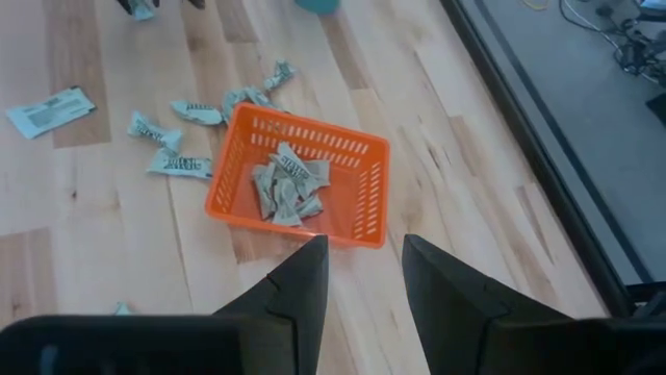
### In a straight line, how far is the bin at [302, 125] from the fingertips?
Options: 24 cm | 15 cm | 57 cm | 37 cm
24 cm

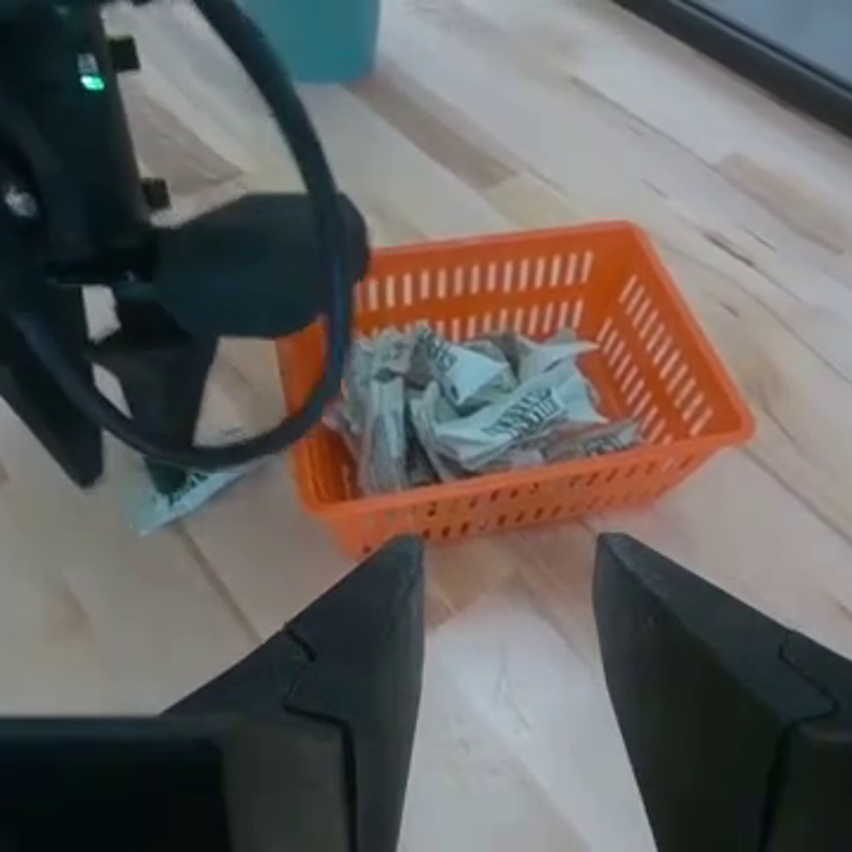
### In a straight line, how far is the pale green sachet at [185, 493] from the fingertips?
Options: 3 cm | 21 cm | 11 cm | 6 cm
21 cm

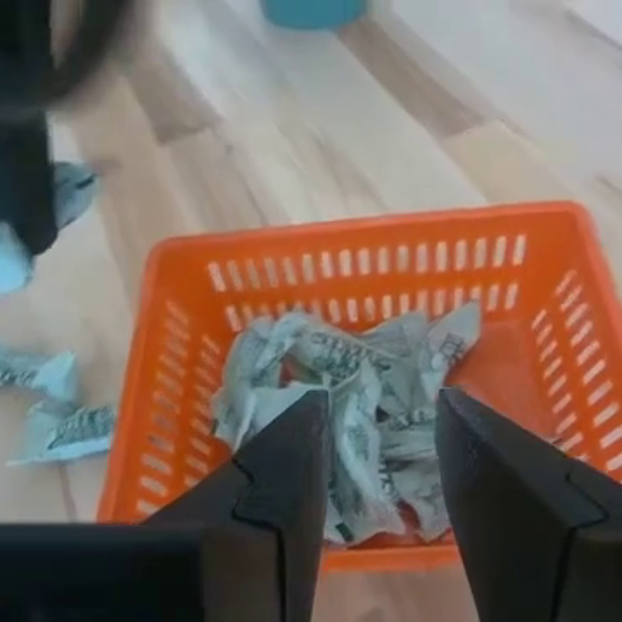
### In a straight line, how far is the orange bin at [562, 320] from the fingertips?
Options: 17 cm | 11 cm | 25 cm | 38 cm
11 cm

